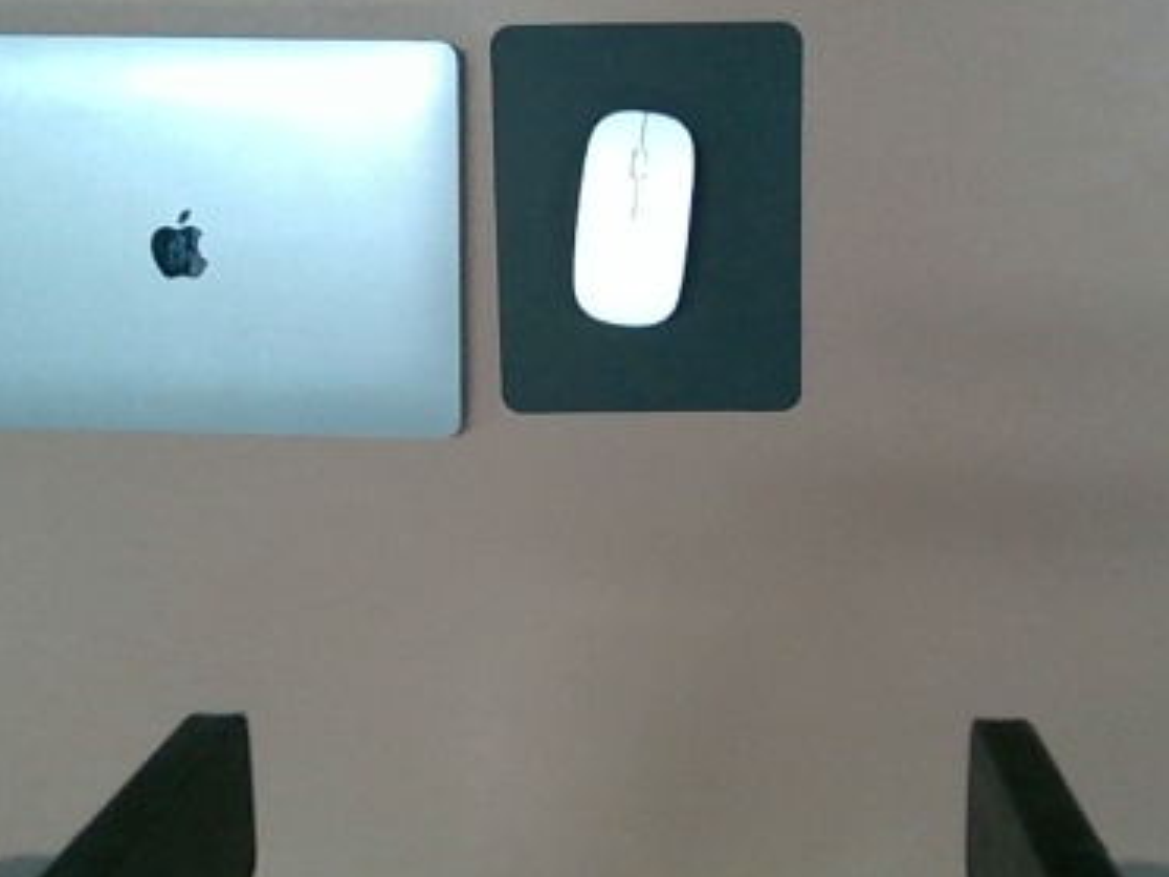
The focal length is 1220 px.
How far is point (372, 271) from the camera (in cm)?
65.1
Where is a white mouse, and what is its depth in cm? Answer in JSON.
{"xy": [636, 215], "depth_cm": 63.9}
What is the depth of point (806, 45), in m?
0.64
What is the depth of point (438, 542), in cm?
68.2
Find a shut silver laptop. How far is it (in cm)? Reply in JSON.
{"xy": [177, 227], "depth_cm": 64.8}
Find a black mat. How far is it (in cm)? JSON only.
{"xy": [740, 227], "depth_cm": 65.6}
